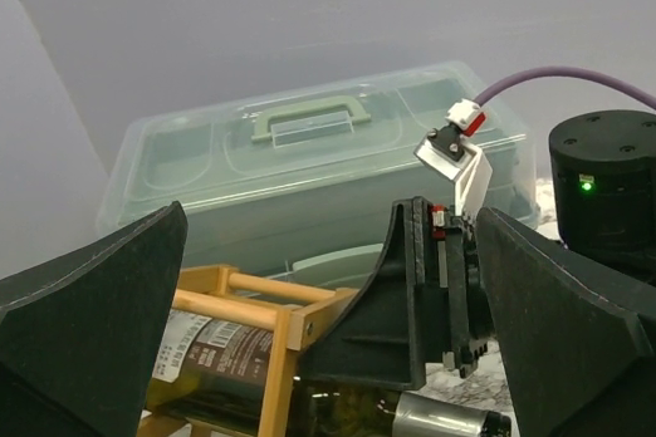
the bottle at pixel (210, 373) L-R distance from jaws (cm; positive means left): 7.5
